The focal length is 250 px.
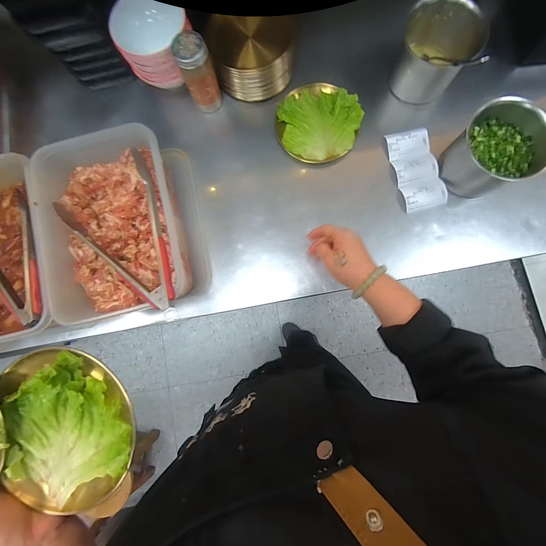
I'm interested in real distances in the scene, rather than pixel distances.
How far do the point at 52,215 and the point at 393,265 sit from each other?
610mm

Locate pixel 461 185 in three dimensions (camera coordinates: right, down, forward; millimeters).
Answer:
(354, -164, 478)

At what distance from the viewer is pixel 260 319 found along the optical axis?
50.53 inches

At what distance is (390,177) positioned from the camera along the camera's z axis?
496 millimetres

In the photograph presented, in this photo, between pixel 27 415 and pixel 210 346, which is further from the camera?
pixel 210 346

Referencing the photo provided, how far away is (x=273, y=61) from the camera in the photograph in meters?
0.50

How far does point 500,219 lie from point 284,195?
413 mm

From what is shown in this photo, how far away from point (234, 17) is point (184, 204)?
1.144 feet

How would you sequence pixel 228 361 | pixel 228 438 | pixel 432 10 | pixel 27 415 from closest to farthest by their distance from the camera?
pixel 228 438
pixel 27 415
pixel 432 10
pixel 228 361

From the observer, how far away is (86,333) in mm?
506

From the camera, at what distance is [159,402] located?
1.28m

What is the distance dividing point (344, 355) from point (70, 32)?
4.426ft

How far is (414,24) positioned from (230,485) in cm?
71.8

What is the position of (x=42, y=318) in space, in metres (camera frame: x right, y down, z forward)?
(-0.360, 0.071, 0.397)

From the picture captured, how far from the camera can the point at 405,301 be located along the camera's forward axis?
31.0 cm

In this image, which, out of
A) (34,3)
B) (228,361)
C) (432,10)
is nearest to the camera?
(34,3)

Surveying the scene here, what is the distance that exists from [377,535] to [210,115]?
2.140 feet

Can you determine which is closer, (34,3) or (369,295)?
(369,295)

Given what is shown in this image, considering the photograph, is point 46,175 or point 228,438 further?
point 46,175

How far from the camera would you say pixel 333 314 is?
1265mm

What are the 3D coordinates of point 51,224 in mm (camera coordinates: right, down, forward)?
(-362, -79, 417)

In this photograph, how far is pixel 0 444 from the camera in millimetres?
255

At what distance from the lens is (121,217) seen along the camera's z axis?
0.45m
